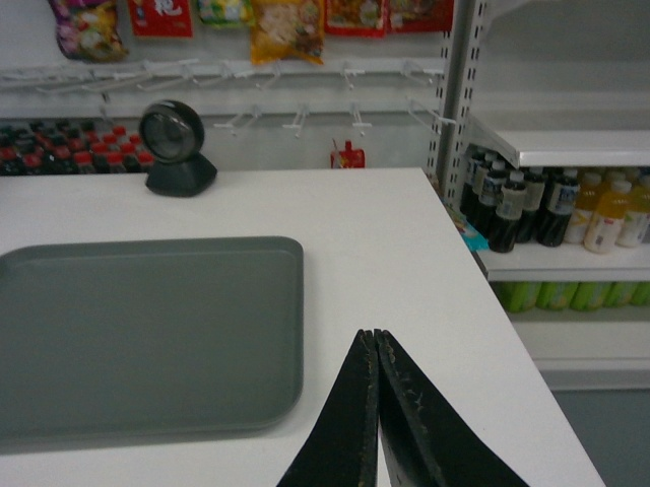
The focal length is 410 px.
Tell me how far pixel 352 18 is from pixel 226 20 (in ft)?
0.965

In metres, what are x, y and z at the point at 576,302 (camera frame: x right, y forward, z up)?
(0.744, 1.233, -0.158)

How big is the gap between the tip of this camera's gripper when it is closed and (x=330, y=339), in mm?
284

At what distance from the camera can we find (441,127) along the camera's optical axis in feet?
3.802

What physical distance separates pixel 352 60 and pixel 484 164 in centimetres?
43.9

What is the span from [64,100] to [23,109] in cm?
11.2

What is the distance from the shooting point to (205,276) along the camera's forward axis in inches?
17.82

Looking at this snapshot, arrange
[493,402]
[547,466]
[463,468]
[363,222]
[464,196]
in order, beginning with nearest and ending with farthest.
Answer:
1. [463,468]
2. [547,466]
3. [493,402]
4. [363,222]
5. [464,196]

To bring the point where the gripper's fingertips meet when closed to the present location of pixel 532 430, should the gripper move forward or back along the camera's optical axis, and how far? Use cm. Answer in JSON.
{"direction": "forward", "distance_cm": 20.1}

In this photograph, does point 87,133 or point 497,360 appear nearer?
point 497,360

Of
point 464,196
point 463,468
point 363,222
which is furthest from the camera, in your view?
point 464,196

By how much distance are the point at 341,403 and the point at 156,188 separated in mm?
634

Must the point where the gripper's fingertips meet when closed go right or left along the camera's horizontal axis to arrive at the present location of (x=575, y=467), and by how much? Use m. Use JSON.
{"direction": "right", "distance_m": 0.159}

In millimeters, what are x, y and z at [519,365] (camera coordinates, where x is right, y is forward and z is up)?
(164, 355, -101)

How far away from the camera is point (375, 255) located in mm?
498

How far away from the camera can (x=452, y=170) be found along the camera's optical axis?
1222 millimetres

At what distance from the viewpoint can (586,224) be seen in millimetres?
1050

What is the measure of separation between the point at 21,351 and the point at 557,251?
3.664 ft

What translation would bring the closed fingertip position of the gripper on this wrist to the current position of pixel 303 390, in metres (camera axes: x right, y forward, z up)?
(-0.031, 0.228, -0.089)

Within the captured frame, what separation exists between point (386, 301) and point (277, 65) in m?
0.816

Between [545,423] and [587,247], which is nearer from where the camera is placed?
[545,423]

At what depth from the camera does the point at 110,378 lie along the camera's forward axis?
33.9 centimetres

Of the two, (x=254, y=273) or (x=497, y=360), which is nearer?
(x=497, y=360)

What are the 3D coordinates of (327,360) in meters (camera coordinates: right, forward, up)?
(-0.003, 0.356, -0.096)

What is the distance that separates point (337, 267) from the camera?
0.476 meters

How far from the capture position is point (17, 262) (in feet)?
1.546

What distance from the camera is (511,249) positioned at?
1058 mm
